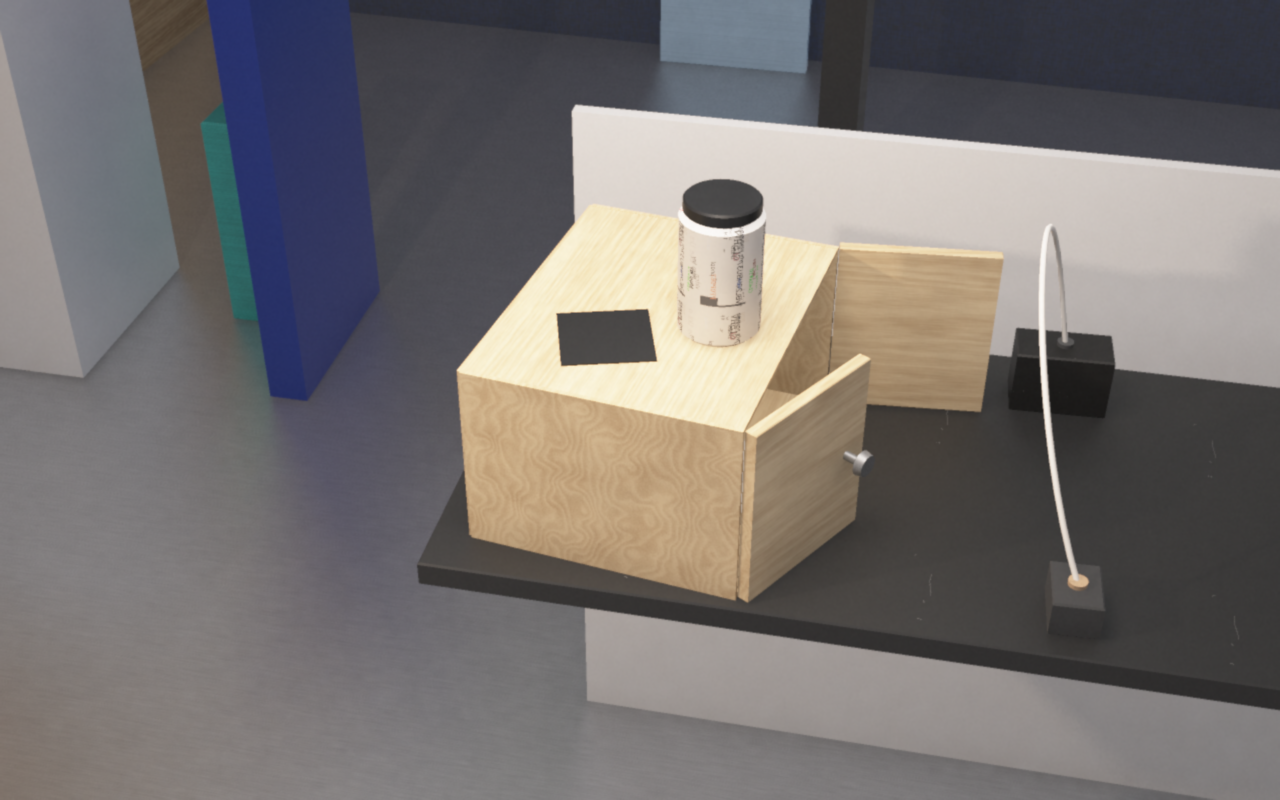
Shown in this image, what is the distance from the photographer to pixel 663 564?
1650mm

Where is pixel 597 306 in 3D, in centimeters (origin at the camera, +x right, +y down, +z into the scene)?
(-4.5, -9.8, 170.2)

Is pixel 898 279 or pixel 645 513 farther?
pixel 898 279

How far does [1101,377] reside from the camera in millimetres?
1866

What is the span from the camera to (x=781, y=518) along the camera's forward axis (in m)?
1.617

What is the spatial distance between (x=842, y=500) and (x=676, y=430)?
0.816 feet

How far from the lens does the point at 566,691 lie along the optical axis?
2.828 meters

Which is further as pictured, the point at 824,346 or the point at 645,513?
the point at 824,346

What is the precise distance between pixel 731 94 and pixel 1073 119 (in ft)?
3.271

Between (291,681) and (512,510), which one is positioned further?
(291,681)

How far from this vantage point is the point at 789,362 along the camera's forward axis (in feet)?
6.256

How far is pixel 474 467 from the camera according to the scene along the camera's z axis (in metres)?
1.666

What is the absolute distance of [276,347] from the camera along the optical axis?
346.7 centimetres

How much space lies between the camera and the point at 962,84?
488.8cm

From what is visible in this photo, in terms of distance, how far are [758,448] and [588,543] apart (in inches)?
9.49

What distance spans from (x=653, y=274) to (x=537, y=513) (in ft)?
0.960

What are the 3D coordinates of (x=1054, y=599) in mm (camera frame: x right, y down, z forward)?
(405, 195, 1584)
